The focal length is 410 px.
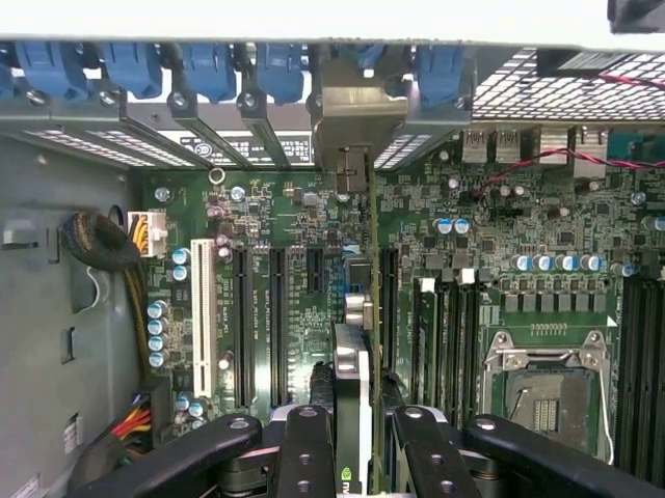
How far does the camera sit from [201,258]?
217 mm

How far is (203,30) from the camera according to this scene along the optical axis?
0.250ft

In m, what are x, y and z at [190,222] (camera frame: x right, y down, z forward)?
(-0.078, -0.017, 0.227)

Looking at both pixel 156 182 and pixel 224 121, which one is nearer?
pixel 224 121

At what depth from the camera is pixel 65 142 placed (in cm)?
14.9

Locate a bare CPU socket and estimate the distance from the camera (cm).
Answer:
(546, 389), 23.8 cm

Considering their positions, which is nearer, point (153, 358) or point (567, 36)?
point (567, 36)

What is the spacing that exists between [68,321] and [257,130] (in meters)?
0.12

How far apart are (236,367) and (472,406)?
0.14 m

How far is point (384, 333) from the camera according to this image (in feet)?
0.76

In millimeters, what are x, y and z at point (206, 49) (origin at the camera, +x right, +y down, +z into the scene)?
(-32, -52, 102)

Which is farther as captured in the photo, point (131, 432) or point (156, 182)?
point (156, 182)

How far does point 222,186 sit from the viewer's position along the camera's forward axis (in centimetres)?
22.6

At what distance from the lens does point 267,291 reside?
23.1 cm

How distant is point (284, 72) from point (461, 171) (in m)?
0.15

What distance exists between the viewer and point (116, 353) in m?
0.21

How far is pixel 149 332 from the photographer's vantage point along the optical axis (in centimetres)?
22.5

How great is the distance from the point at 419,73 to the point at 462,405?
19.5cm
